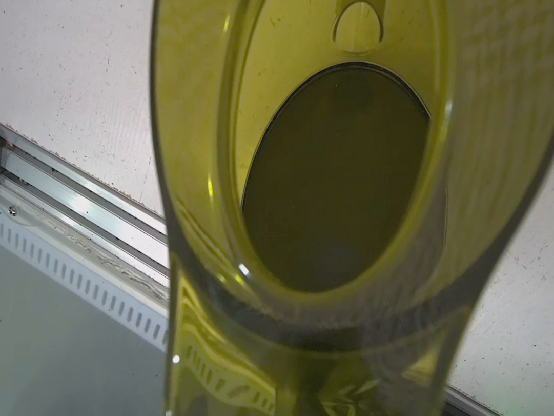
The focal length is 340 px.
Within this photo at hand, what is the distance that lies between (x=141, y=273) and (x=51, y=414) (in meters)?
0.251

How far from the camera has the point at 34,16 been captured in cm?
26.9

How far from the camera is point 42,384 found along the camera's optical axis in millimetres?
387

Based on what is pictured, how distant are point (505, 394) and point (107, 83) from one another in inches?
15.05

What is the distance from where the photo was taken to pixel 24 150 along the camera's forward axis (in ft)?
1.004

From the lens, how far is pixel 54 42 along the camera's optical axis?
0.272m

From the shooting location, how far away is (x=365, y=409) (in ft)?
0.600

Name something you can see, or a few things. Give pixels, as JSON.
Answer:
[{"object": "green see-through watering can", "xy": [331, 153]}]

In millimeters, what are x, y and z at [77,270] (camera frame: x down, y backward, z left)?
(62, -332, 208)

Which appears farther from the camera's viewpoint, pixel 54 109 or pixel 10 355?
pixel 10 355

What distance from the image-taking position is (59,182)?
0.308 m

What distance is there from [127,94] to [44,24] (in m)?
0.094

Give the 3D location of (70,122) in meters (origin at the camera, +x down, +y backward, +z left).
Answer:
(-0.072, -0.289, 0.188)

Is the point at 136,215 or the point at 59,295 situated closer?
the point at 136,215

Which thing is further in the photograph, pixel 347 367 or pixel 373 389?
pixel 373 389

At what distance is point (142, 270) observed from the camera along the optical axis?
317 millimetres

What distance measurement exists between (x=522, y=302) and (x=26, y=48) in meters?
0.433

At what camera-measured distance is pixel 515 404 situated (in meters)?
0.281
